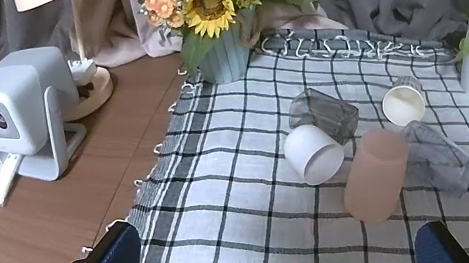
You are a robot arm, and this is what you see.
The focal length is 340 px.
Shifting the white cup @ x=316, y=156 which way, right or left in the camera view, would widen the horizontal gap between it and the paper cup @ x=404, y=104?
=> left
Turning the photo upside down by flipping it top to bottom, on which side would the pink cup @ x=377, y=176 appear, left or right?
=> right
Suppose the white cup @ x=316, y=156 stays put and the paper cup @ x=404, y=104 is blown away from it. Would the paper cup @ x=404, y=104 drift to the right in the photo?
=> yes
If this photo were printed as a transparency, would the pink cup @ x=377, y=176 appear on the left or right when viewed face-down?
=> left
Looking from the bottom of the picture upward, is the paper cup @ x=404, y=104 seen later than the pink cup @ x=377, y=176?
=> yes
